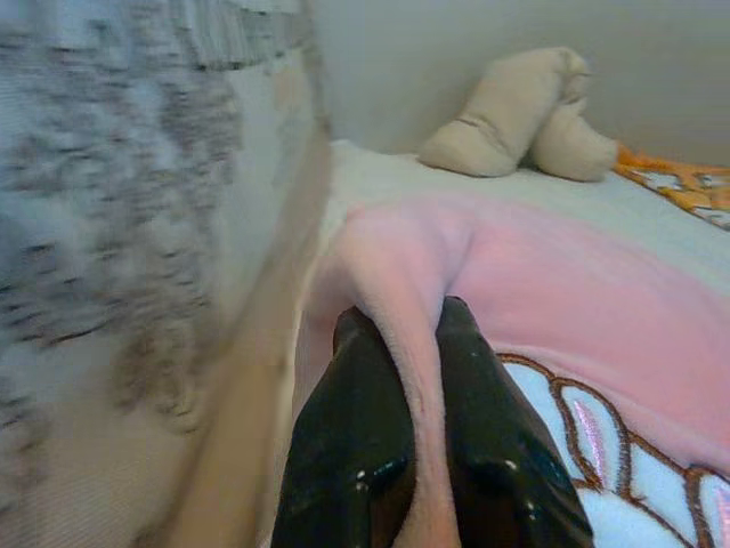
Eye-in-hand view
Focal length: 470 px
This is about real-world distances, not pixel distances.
### How far apart, point to point, are pixel [658, 180] and pixel [570, 85]?
approx 33.7 centimetres

### Find the distance between pixel [497, 275] and the camera.
Maybe 12.7 centimetres.

### Can you measure pixel [422, 394] to pixel [549, 73]?
Around 116.7 centimetres.

### Which sits in front relative to the camera, pixel [422, 394] or pixel [660, 193]?
Pretty sure it's pixel [422, 394].

